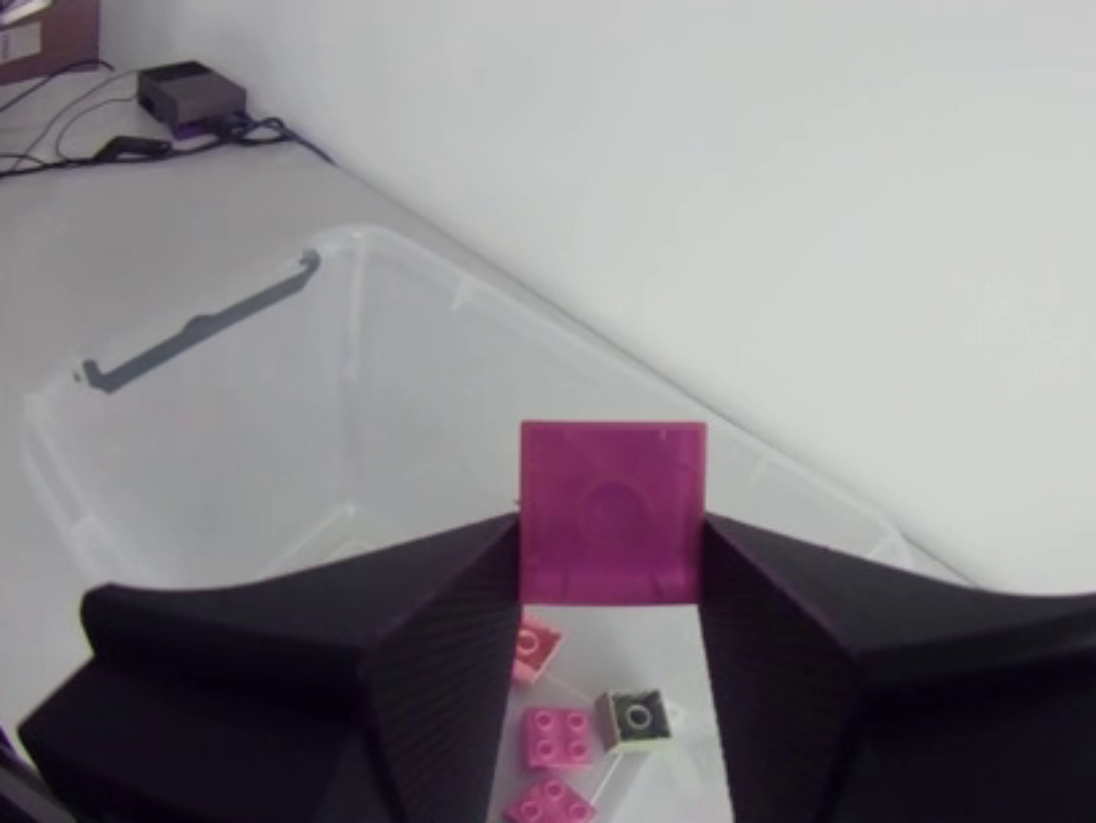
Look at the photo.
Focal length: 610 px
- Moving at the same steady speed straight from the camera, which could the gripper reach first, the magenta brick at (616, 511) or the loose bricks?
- the magenta brick
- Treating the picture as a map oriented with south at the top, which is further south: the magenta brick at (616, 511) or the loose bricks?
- the magenta brick
